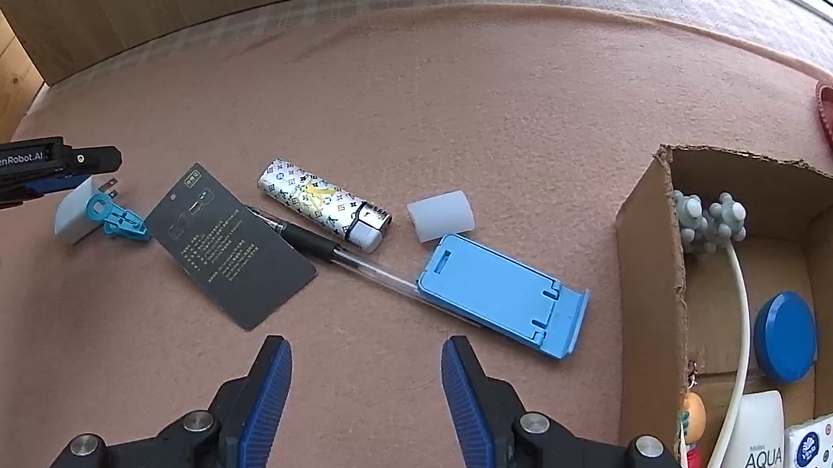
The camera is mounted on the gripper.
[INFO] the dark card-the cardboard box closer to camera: the cardboard box
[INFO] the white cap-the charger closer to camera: the white cap
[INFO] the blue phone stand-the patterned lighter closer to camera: the blue phone stand
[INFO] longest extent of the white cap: 3 cm
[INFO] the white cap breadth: 2 cm
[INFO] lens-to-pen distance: 20 cm
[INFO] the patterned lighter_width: 2 cm
